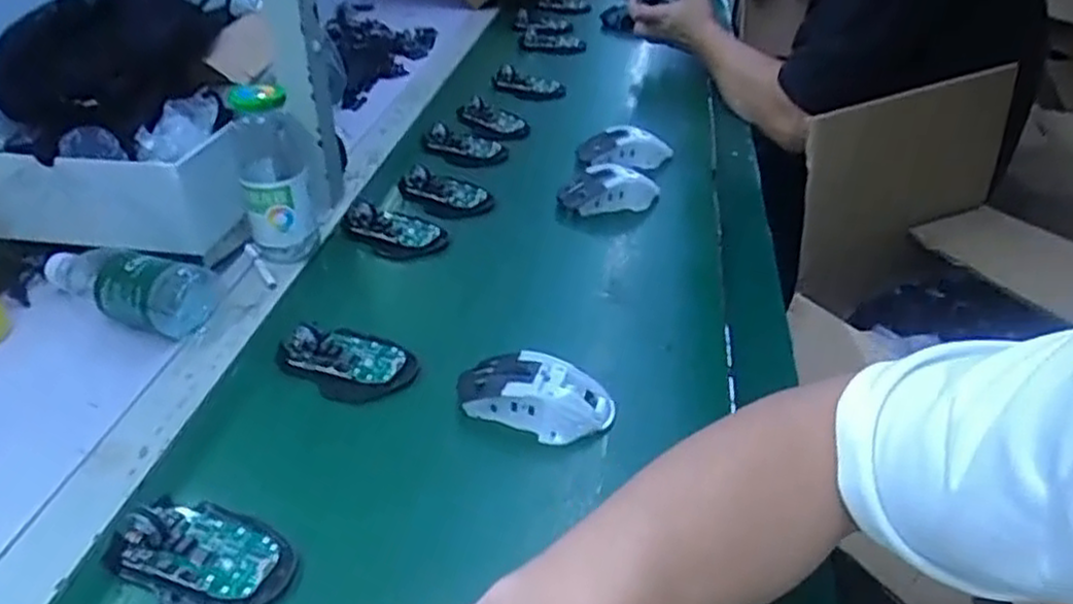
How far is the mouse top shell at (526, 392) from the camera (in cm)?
57.6
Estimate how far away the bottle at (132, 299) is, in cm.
67.4
